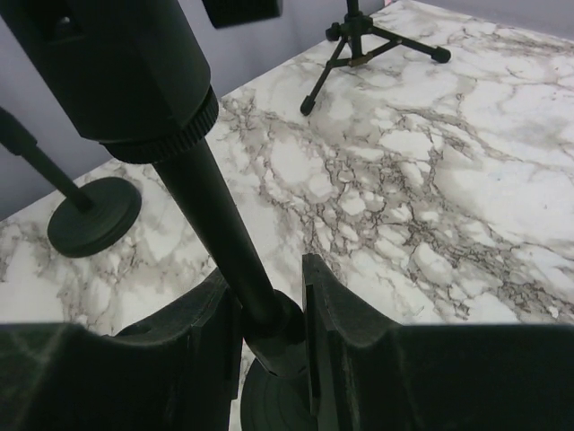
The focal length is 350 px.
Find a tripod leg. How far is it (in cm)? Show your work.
Position in the image: (439, 54)
Edges: (373, 26), (449, 59)
Size in pixels = √((449 - 373)² + (59 - 26)²) = 83 px
Real size ≈ 10.4 cm
Distance from the camera = focal length × real size / size in pixels = 350 × 10.4 / 83 = 43.9 cm
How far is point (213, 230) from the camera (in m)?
0.077
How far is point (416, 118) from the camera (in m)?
0.390
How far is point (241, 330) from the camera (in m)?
0.118
